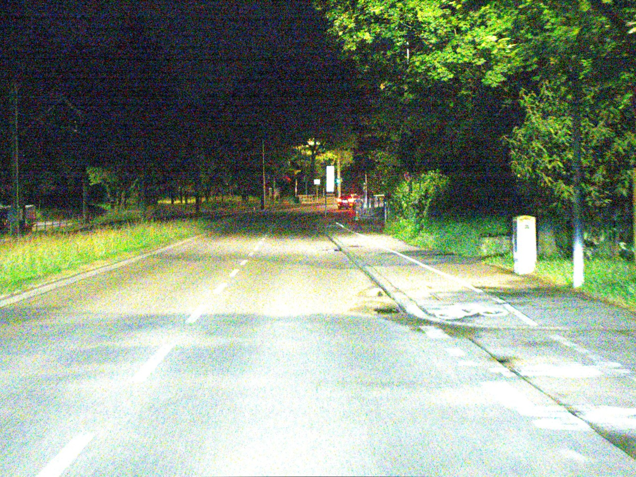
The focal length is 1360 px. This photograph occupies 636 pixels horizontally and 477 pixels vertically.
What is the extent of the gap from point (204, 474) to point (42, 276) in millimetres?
18038

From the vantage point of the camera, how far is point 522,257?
29792 mm

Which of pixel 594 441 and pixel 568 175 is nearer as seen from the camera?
pixel 594 441

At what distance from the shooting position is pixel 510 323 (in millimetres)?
17353

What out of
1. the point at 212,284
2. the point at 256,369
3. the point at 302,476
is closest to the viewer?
the point at 302,476

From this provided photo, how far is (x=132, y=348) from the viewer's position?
14381 millimetres

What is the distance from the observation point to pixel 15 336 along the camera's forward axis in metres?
15.5

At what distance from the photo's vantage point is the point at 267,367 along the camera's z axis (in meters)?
12.9

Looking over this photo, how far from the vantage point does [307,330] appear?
16699 millimetres

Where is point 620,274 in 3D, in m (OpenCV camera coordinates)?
(4.94, 0.59, 22.25)

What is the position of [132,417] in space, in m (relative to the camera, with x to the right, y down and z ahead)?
(-1.33, 1.27, 9.75)

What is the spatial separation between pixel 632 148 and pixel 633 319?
9.76m

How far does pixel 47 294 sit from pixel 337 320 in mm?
6246

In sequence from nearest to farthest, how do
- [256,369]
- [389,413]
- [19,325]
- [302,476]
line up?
1. [302,476]
2. [389,413]
3. [256,369]
4. [19,325]

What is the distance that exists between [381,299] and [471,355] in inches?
309

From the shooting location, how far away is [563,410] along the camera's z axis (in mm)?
10363

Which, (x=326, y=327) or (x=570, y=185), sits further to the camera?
(x=570, y=185)

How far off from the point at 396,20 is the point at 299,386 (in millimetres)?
18029

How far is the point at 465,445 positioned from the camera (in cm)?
874

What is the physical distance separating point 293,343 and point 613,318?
4.45 m

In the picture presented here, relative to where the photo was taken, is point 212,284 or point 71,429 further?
point 212,284

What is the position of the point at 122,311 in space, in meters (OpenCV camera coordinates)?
(-2.72, 1.00, 18.94)

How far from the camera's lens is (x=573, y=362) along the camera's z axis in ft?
43.7
